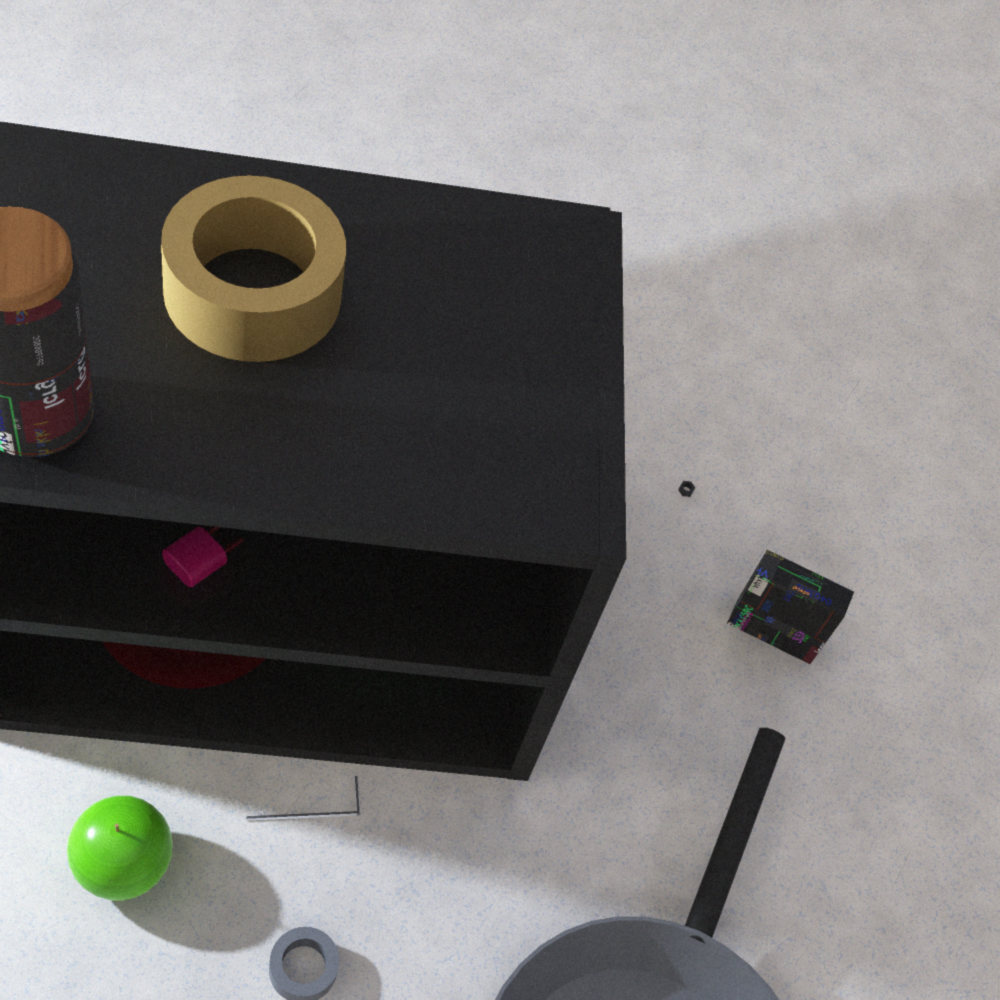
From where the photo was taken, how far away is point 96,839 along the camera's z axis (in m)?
1.04

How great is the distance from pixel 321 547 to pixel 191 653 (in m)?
0.18

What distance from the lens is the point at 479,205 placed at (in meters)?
1.05

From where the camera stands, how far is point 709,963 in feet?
3.61

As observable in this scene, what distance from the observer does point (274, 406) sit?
0.93 m

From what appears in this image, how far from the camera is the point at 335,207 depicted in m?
1.02

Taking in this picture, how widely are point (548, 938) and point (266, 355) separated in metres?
0.49

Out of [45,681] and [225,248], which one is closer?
[225,248]

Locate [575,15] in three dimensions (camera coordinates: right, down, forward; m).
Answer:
(0.086, -0.553, 1.711)

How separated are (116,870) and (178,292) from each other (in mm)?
409

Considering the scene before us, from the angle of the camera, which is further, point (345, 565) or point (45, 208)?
point (345, 565)

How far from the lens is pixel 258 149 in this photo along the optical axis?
4.979ft

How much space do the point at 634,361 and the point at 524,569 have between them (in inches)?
16.53

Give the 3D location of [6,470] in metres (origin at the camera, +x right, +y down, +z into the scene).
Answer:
(-0.286, -0.017, 0.870)

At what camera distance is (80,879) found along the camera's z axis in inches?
41.31

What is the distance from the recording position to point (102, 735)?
1145 mm

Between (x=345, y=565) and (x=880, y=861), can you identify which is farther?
(x=880, y=861)
